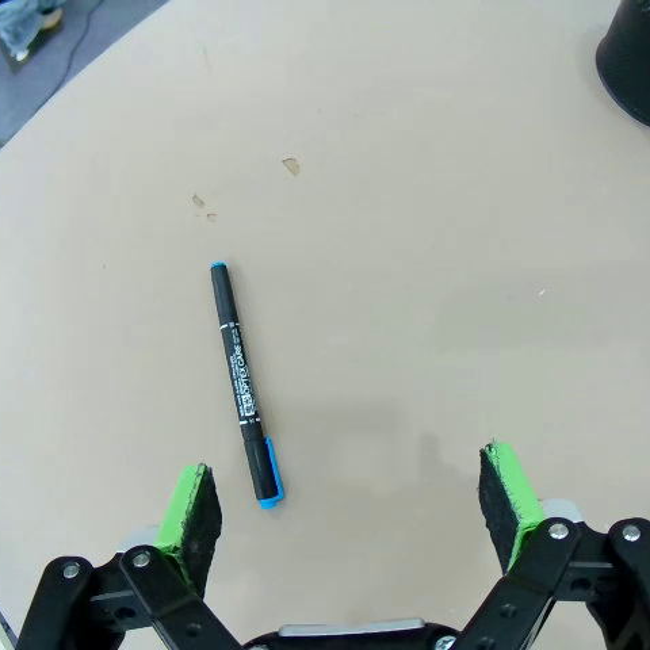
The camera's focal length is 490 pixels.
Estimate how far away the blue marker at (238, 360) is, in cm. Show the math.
True size ≈ 13.2 cm
Edge pixels: (216, 262), (272, 507)
Size in pixels = √((272 − 216)² + (507 − 262)²) = 251 px
Distance from the camera = focal length × true size ÷ size in pixels = 490 × 13.2 ÷ 251 = 25.8 cm
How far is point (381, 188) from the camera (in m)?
0.256
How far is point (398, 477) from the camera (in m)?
0.240
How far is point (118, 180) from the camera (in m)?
0.285
